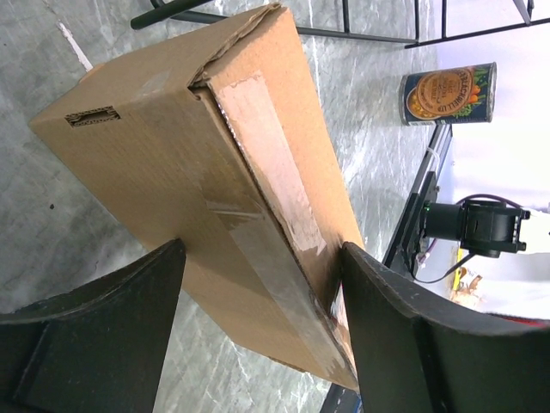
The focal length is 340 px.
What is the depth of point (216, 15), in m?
0.185
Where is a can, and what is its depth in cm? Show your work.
Position in the image: (457, 95)
Edge pixels: (447, 69), (449, 123)
Apparent size = sqrt((449 - 447)^2 + (123 - 69)^2) = 54 px
Actual size: about 6.8 cm
Depth = focal length * actual size / apparent size = 340 * 6.8 / 54 = 42.8 cm
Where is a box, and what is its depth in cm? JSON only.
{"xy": [195, 135], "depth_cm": 9.0}
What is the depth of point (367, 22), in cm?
36.2
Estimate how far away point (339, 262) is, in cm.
14.3
